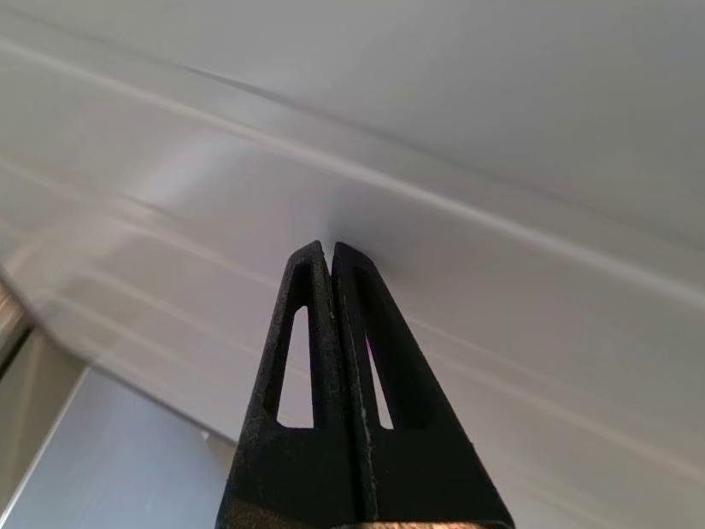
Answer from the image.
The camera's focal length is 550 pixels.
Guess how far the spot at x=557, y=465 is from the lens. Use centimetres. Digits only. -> 19.5
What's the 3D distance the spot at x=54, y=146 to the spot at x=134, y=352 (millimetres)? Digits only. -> 157
